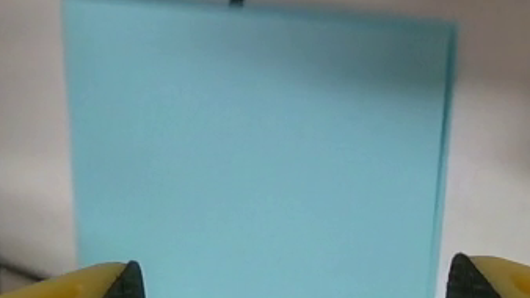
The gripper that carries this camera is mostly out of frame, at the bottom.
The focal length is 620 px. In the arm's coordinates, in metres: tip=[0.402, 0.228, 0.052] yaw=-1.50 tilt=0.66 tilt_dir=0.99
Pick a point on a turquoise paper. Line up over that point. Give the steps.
Turquoise paper: at (259, 149)
Going straight down, the gripper lands at: (392, 218)
Error right in the image ≈ -0.031 m
Error up in the image ≈ 0.010 m
Image right, in the arm's axes = (cos(yaw), sin(yaw)) = (cos(-1.50), sin(-1.50)) = (0.071, -0.997)
Image up, in the arm's axes = (-sin(yaw), cos(yaw)) = (0.997, 0.071)
Move = error right * image right + error up * image up = -0.031 * (0.071, -0.997) + 0.010 * (0.997, 0.071) = (0.008, 0.032) m
Goal = tip + move = (0.402, 0.228) + (0.008, 0.032) = (0.410, 0.260) m
Length of the move = sqrt(0.008^2 + 0.032^2) = 0.033 m
Lined up before the move (within 0.02 m)? 0.033 >= 0.02, so no
